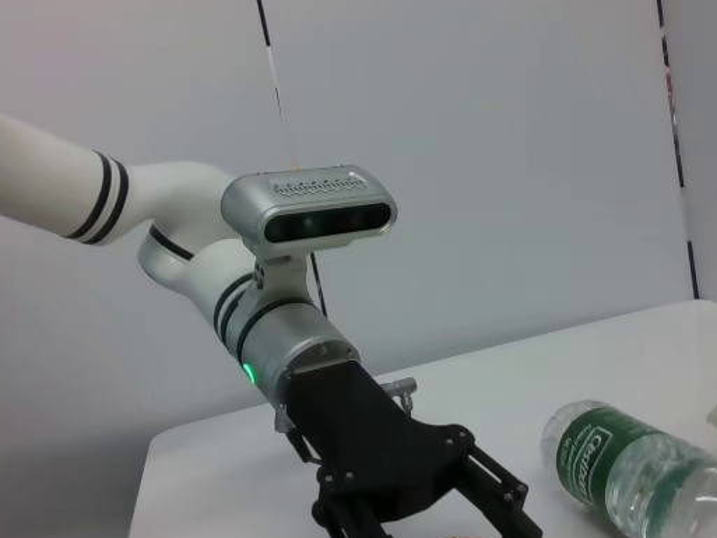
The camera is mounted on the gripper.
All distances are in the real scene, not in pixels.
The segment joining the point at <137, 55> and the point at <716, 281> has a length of 62.8 centimeters.
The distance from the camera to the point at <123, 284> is 84.3 centimeters.
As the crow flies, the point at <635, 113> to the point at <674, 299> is 20.8 centimeters.
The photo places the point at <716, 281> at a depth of 88.1 centimeters.
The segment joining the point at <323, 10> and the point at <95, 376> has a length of 42.2 centimeters.
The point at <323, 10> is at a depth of 83.4 centimeters.
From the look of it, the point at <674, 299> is 91.9 centimeters from the camera.
